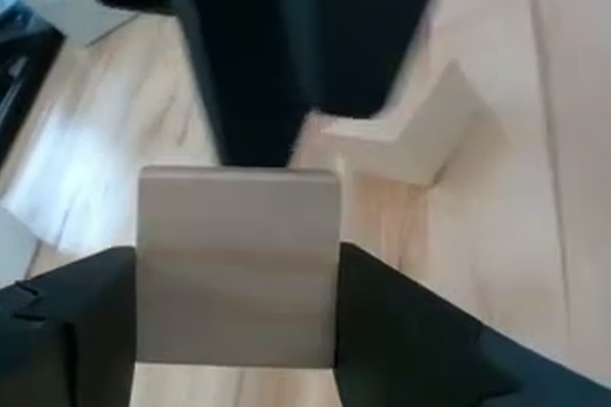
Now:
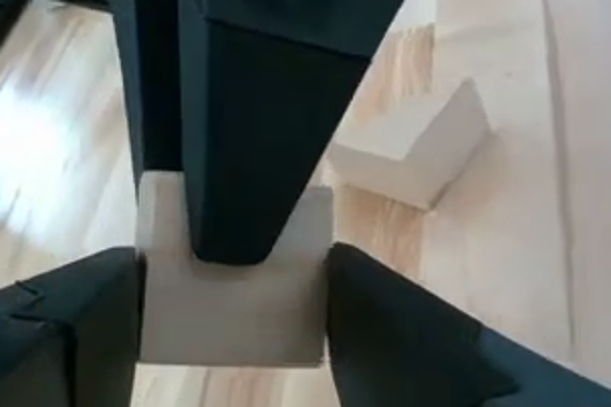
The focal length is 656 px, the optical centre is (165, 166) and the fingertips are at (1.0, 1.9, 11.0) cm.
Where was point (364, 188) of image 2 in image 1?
[369, 173]
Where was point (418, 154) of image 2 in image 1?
[411, 134]
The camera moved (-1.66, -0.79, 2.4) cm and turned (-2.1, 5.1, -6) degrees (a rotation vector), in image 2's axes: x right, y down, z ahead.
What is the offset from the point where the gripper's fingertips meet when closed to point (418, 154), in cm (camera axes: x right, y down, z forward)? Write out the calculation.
In image 1: (411, 134)
Lens distortion: small
With the camera's turn undone = (411, 134) rotated by (2.1, -5.1, 6) degrees = (350, 133)
Shift in x = 350 − 418 = -68 px
Pixels from centre = 350 − 165 = 185 px
Depth = (focal length × move right − pixels from centre × move ahead) / shift = (656 × (-1.66) − 185 × 2.4) / (-68) = (-1088.96 − 444) / (-68) = -1532.96 / (-68) = 22.5 cm
Right of the camera = (x − centre x) × depth / focal length = (418 − 165) × 22.5 / 656 = 8.7 cm
Down from the camera = (y − centre y) × depth / focal length = (154 − 166) × 22.5 / 656 = -0.4 cm
From the fingertips = (right, down, depth) − fingertips = (8.7, -0.4, 22.5) − (1.0, 1.9, 11.0) = (7.7, -2.3, 11.5) cm
Would the fingertips close on that exact spot? no
